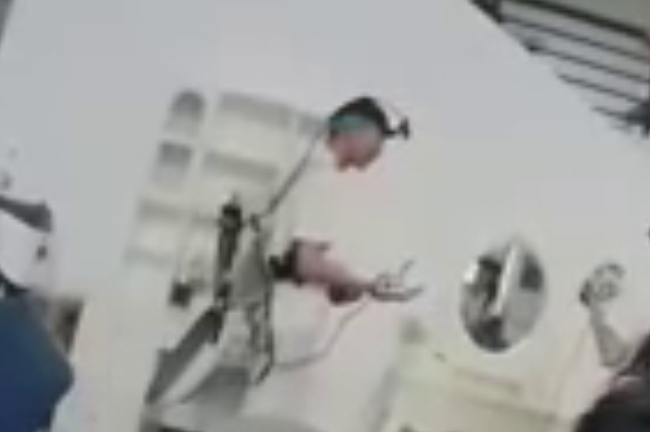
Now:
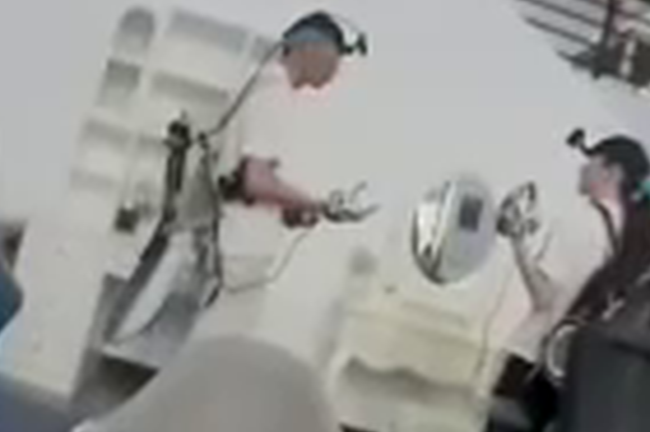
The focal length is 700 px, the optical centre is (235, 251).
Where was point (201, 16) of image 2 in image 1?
[249, 96]
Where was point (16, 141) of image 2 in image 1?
[74, 222]
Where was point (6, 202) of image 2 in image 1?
[66, 279]
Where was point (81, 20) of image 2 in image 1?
[134, 103]
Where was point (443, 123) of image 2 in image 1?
[494, 191]
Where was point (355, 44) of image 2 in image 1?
[398, 127]
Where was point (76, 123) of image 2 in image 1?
[132, 202]
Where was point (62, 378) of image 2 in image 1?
out of view
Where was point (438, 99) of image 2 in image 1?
[488, 169]
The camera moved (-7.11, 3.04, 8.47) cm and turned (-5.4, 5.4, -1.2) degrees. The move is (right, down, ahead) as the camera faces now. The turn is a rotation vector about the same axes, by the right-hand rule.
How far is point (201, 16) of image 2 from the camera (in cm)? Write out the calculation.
In image 1: (249, 96)
Lens distortion: too large to triangulate
Depth by eye ≈ 329.1 cm
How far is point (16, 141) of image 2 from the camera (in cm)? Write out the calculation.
In image 1: (74, 222)
Lens distortion: too large to triangulate
Depth by eye ≈ 330.6 cm
